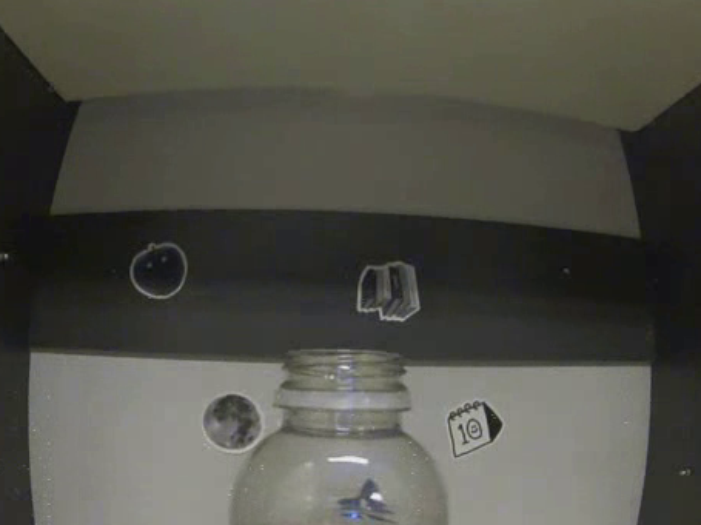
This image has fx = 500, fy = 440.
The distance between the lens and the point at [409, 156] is 0.355 m.
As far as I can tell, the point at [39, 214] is 0.312 m from the camera.
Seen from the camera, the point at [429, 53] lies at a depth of 0.318 m.
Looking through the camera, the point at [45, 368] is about 0.288 m away.
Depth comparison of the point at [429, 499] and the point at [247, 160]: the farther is the point at [247, 160].
